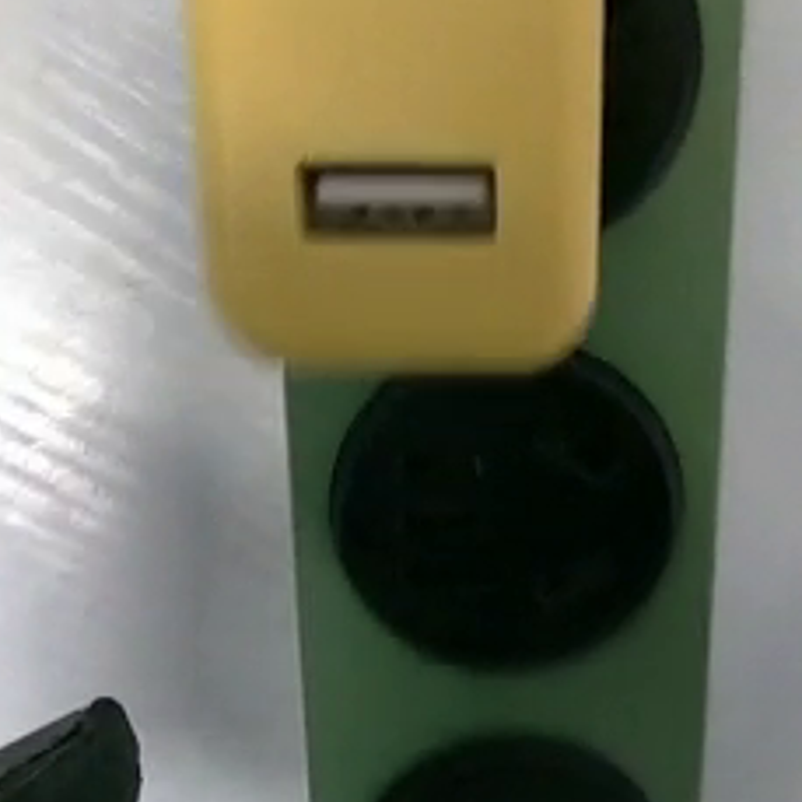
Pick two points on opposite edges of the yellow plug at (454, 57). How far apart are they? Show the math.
Physical size ≈ 2.5 cm
Endpoints: (190, 57), (600, 57)
Size in pixels = 600 - 190 = 410 px
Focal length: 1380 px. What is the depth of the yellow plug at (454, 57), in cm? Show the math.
Distance = focal length × physical size / size in pixels = 1380 × 2.5 / 410 = 8.4 cm
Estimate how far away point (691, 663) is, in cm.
15.4
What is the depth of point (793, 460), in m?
0.176
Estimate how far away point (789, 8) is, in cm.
15.6
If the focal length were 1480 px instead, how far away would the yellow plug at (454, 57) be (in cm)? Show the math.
Distance = focal length × physical size / size in pixels = 1480 × 2.5 / 410 = 9.0 cm
